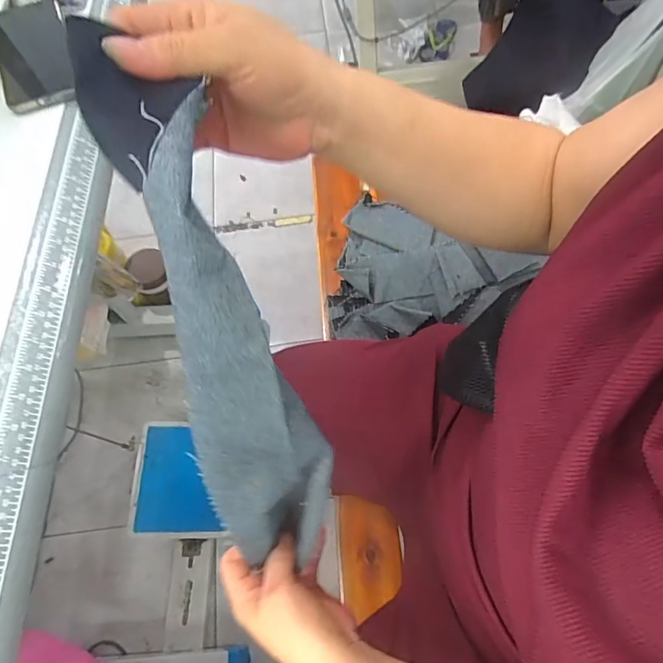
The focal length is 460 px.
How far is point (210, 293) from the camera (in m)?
0.246
